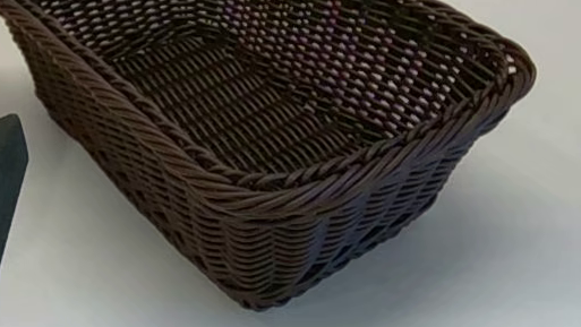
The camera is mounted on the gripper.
### How far back from the lens is the dark brown basket seen at 248,94, in centimeters?
44.6

### what is distance of the spot at 524,14 to the camera
(in centimeters)
56.1

### What distance is the spot at 458,290 from the camera at, in centimeters?
33.7

